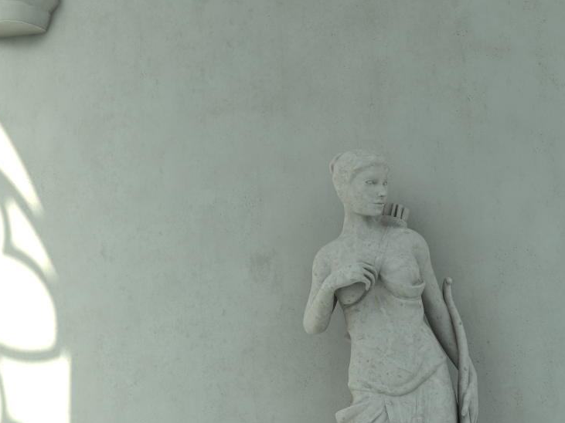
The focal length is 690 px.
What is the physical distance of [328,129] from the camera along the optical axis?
4117mm

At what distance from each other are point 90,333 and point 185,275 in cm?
65

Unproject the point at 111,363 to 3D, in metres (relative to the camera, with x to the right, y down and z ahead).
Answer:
(-1.00, 0.89, 4.05)

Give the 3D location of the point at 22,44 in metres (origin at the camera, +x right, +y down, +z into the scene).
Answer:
(-1.66, -1.07, 4.56)

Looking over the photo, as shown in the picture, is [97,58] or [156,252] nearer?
[156,252]

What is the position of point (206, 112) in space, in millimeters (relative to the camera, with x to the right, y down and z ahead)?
(-462, -608, 4264)

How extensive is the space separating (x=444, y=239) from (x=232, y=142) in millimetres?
1399

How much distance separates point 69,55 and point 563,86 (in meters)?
3.06

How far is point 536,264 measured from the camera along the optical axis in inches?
148

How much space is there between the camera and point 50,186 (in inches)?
171

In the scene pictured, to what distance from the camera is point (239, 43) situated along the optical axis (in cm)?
432

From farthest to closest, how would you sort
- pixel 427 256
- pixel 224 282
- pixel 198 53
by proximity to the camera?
pixel 198 53, pixel 224 282, pixel 427 256

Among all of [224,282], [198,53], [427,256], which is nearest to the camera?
[427,256]

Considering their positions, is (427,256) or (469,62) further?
(469,62)

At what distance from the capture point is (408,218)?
155 inches

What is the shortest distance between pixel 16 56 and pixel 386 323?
2.97m

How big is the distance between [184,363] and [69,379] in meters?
0.70

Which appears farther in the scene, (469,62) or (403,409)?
(469,62)

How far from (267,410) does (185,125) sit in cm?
178

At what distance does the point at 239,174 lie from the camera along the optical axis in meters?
4.15

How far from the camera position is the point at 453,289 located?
3.81 meters

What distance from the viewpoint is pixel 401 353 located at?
326cm

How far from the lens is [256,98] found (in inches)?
167
